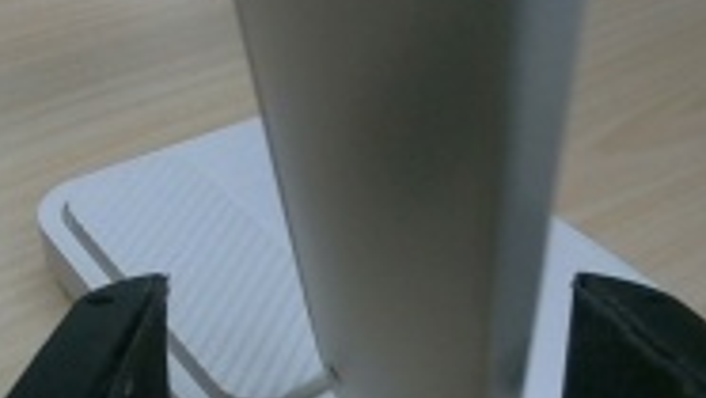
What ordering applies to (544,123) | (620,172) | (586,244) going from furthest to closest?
(620,172) → (586,244) → (544,123)

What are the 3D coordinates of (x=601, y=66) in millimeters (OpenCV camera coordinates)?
(97, -51, 336)

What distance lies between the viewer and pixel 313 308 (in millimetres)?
111

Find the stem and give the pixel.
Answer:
(408, 108)

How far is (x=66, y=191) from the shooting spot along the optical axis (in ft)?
0.718

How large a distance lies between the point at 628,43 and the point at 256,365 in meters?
0.243

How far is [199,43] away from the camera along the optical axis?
1.066ft

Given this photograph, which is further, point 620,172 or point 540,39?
point 620,172

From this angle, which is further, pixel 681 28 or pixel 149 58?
pixel 681 28

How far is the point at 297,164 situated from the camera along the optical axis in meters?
0.084

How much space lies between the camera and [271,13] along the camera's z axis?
0.086m

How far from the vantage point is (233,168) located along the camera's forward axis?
0.775 ft

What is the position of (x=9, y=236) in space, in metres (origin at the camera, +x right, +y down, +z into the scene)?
(-0.099, 0.011, 0.231)

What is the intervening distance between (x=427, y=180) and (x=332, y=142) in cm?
1.2

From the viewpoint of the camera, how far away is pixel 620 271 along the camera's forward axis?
0.734ft

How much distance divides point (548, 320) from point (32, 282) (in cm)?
13.6

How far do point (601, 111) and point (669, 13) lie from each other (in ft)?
0.321

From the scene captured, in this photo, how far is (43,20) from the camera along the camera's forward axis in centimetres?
32.9
